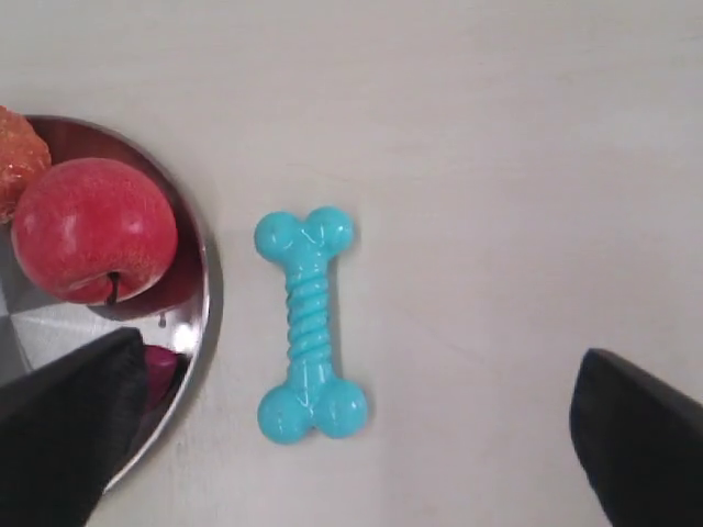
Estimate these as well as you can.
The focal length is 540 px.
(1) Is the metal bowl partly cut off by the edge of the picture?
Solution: Yes, on the left side
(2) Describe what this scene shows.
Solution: A shiny turquoise toy bone with a twisted middle lies on a pale surface. To its left is a metal bowl, partly out of view, holding a red apple and other items. Dark gripper fingers show at the lower left and right edges.
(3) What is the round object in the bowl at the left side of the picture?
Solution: A red apple
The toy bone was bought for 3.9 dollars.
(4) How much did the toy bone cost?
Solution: The toy bone cost 3.9 dollars.
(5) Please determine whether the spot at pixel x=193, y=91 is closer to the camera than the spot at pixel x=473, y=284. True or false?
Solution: False.
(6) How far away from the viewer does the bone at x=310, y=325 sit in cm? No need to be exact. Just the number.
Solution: 30
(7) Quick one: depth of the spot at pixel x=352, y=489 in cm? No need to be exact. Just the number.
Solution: 30
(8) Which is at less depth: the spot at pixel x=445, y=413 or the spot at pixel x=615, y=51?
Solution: spot at pixel x=445, y=413
